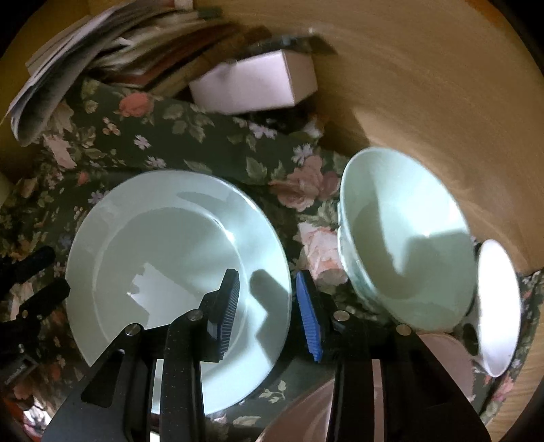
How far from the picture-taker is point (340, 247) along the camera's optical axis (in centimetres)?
11.8

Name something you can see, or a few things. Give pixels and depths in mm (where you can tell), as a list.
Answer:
- white bowl (498, 306)
- tabletop (425, 102): 97 mm
- matching pale green bowl (408, 245): 127 mm
- pale green plate (177, 269): 114 mm

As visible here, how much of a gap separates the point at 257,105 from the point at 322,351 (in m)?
0.108

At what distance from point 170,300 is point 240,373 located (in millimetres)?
58

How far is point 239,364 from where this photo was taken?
9.5 cm

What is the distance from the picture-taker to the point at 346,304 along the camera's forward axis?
111mm

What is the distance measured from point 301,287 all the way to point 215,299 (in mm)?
41

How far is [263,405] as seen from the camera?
0.090 m

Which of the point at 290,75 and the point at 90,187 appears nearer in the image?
the point at 290,75

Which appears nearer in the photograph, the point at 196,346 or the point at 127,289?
the point at 196,346

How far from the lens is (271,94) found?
8.2 cm

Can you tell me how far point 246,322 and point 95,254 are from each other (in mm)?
114

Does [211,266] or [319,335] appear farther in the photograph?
[211,266]

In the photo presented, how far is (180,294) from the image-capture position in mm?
110

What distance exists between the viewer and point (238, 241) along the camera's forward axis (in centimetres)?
11.7

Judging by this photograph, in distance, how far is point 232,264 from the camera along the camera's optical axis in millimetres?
116

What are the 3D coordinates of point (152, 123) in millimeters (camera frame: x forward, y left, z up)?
(68, 45, 41)

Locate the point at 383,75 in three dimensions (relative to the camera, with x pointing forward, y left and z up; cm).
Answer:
(10.1, -8.1, 10.4)
